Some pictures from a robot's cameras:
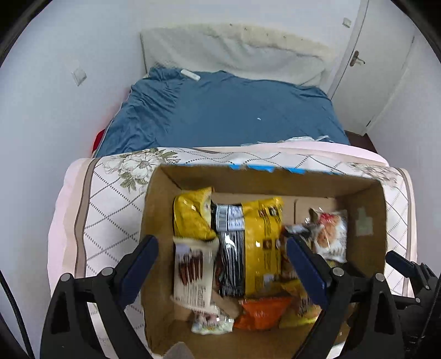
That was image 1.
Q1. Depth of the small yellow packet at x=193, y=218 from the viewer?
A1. 223 mm

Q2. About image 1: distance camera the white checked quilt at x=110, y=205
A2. 278 mm

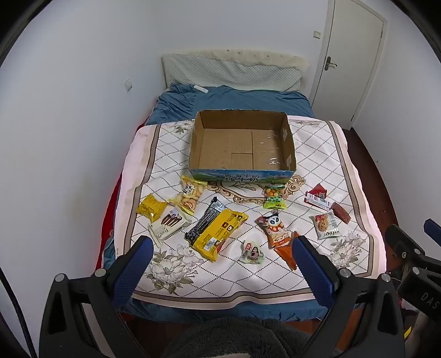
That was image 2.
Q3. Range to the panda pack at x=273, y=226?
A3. 443 mm

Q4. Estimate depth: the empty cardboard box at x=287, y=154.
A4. 561 mm

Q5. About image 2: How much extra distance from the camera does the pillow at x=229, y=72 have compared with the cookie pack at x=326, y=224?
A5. 1014 mm

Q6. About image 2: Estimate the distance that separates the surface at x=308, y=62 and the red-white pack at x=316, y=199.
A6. 1702 mm

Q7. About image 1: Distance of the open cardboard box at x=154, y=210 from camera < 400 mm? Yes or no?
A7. yes

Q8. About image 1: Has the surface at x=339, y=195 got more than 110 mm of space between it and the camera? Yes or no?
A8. yes

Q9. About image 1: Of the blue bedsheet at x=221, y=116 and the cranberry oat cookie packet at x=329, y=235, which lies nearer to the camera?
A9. the cranberry oat cookie packet

